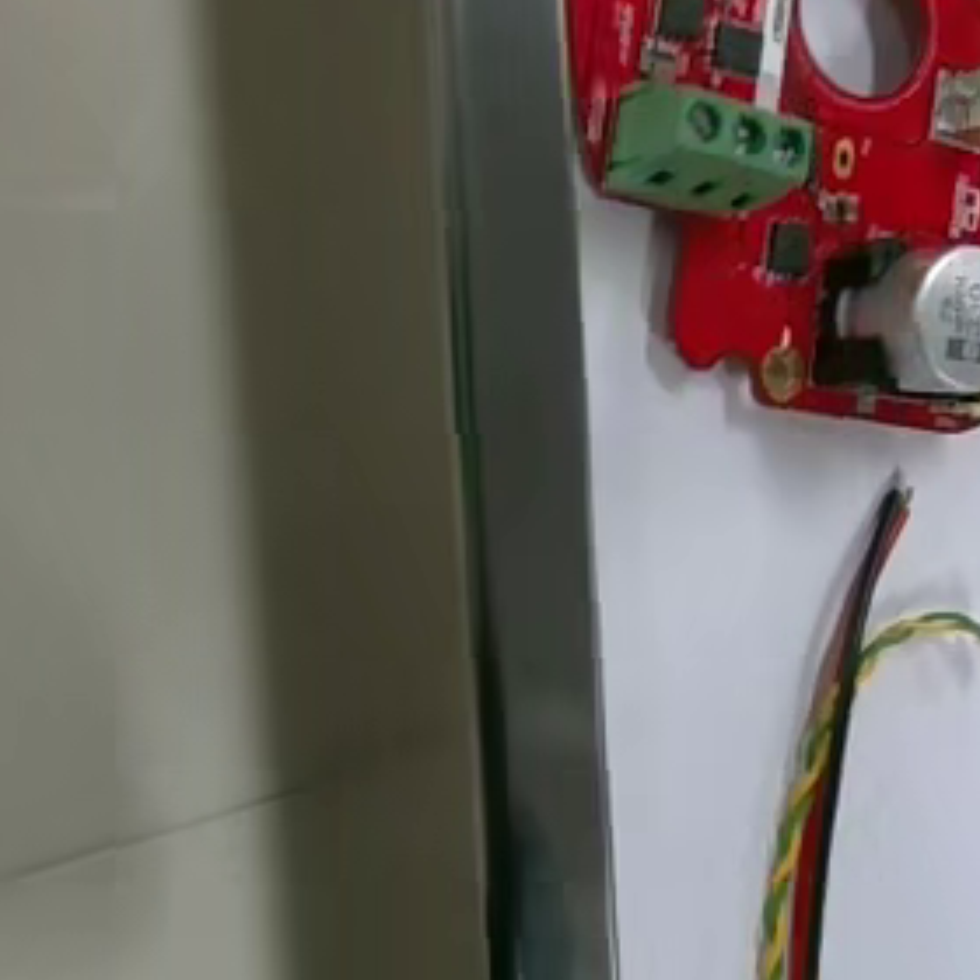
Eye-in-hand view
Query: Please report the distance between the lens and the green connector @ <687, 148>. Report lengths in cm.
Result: Roughly 14.1cm from the viewpoint.
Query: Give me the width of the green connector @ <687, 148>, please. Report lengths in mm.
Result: Approximately 13mm.
